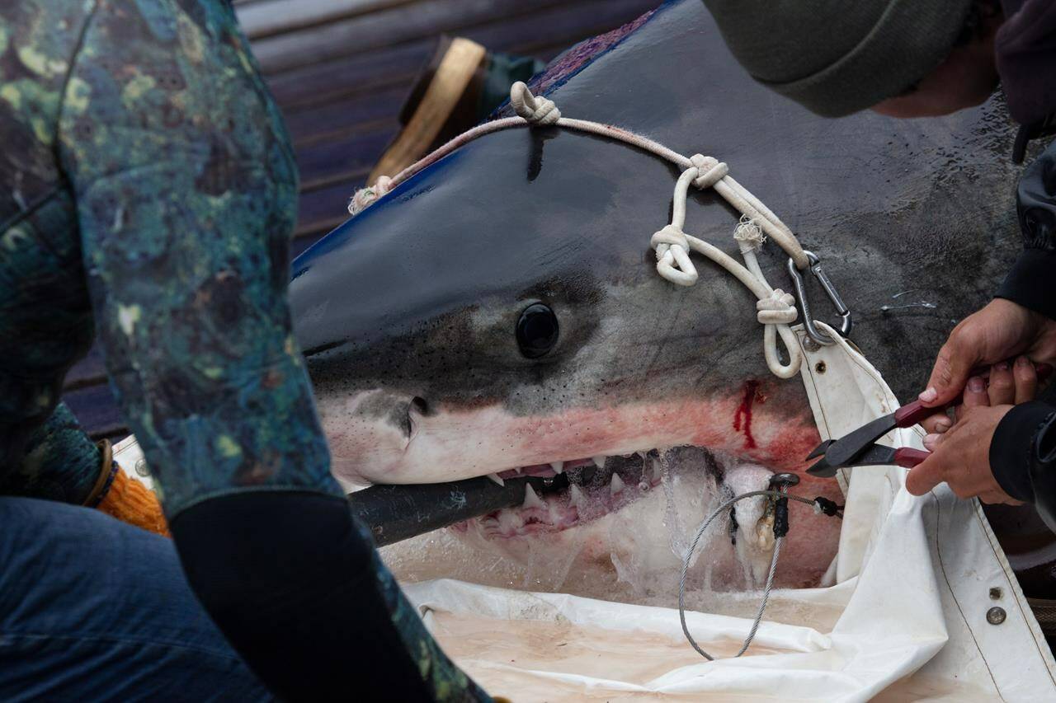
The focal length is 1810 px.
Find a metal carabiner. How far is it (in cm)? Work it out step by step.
Pixel: (828, 292)
Endpoints: (803, 249), (834, 343)
Span in pixels = √((834 - 803)² + (343 - 249)²) = 99 px
Actual span ≈ 8.5 cm
Distance from the camera = focal length · actual span / span in pixels = 1810 · 8.5 / 99 = 155.4 cm
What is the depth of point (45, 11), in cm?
98.1
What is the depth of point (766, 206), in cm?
158.5
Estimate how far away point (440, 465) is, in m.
1.519
